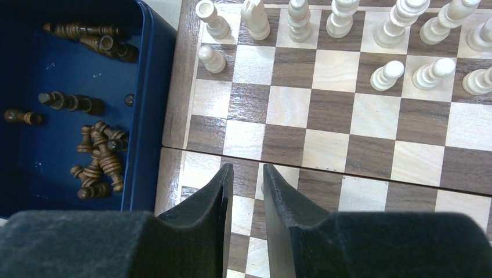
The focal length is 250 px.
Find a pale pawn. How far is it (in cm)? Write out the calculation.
Position in the image: (433, 72)
Endpoints: (413, 83), (455, 65)
Apparent size = √((455 − 413)² + (83 − 65)²) = 46 px
Physical size ≈ 2.7 cm
Distance from the camera = focal length × physical size ÷ apparent size = 250 × 2.7 ÷ 46 = 14.7 cm
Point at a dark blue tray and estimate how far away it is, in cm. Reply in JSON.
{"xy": [48, 63], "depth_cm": 26.6}
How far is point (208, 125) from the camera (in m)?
0.202
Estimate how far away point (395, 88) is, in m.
0.174
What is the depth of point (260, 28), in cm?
17.8
